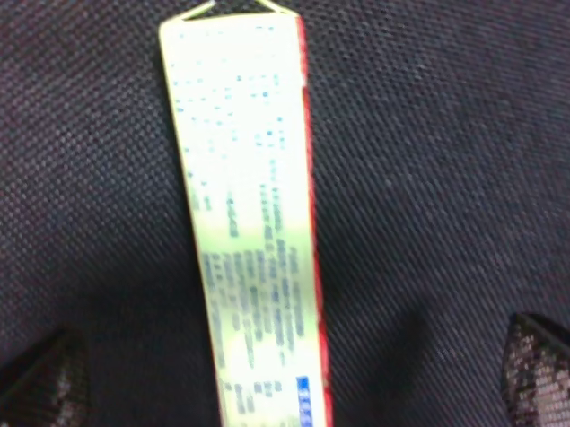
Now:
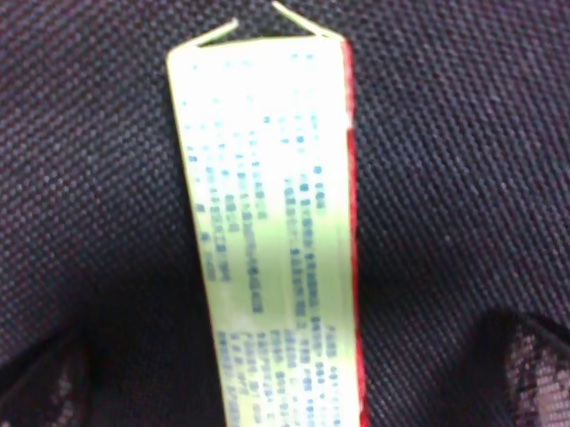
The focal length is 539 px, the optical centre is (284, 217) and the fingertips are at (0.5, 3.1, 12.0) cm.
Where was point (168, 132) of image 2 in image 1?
[158, 93]
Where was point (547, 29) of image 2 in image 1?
[460, 9]
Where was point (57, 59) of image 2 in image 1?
[67, 32]
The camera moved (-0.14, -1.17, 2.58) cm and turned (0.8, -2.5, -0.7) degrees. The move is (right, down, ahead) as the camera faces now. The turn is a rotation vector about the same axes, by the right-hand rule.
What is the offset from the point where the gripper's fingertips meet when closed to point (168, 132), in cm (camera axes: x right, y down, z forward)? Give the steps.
In image 1: (158, 93)
Lens distortion: small
With the camera's turn undone = (158, 93) rotated by (-0.8, 2.5, 0.7) degrees = (184, 101)
Disparity in y = 101 - 132 = -31 px
Pixels from centre = 101 - 217 = -116 px
Depth = (focal length * move down - pixels from centre * move ahead) / disparity = (539 * (-1.17) - (-116) * 2.58) / (-31) = (-630.63 - (-299.28)) / (-31) = -331.35 / (-31) = 10.7 cm
Right of the camera = (x - centre x) * depth / focal length = (168 - 284) * 10.7 / 539 = -2.3 cm
Down from the camera = (y - centre y) * depth / focal length = (132 - 217) * 10.7 / 539 = -1.7 cm
Offset = (right, down, depth) - fingertips = (-2.3, -1.7, 10.7) - (0.5, 3.1, 12.0) = (-2.8, -4.8, -1.3) cm
Would the fingertips close on that exact spot? no
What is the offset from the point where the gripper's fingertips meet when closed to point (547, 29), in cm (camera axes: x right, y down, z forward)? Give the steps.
In image 1: (460, 9)
Lens distortion: small
With the camera's turn undone = (460, 9) rotated by (-0.8, 2.5, 0.7) degrees = (488, 17)
Disparity in x = 488 - 547 = -59 px
Pixels from centre = 488 - 284 = 204 px
Depth = (focal length * move right - pixels from centre * move ahead) / disparity = (539 * (-0.14) - 204 * 2.58) / (-59) = (-75.46 - 526.32) / (-59) = -601.78 / (-59) = 10.2 cm
Right of the camera = (x - centre x) * depth / focal length = (547 - 284) * 10.2 / 539 = 5.0 cm
Down from the camera = (y - centre y) * depth / focal length = (29 - 217) * 10.2 / 539 = -3.6 cm
Offset = (right, down, depth) - fingertips = (5.0, -3.6, 10.2) - (0.5, 3.1, 12.0) = (4.5, -6.7, -1.8) cm
Would the fingertips close on that exact spot? no
